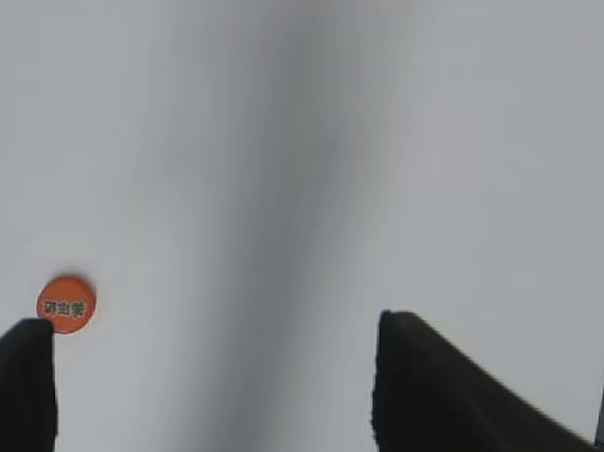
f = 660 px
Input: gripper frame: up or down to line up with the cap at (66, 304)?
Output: down
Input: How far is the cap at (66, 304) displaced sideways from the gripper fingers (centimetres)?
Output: 7.9 left
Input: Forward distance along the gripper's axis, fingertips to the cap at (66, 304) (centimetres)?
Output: 21.0
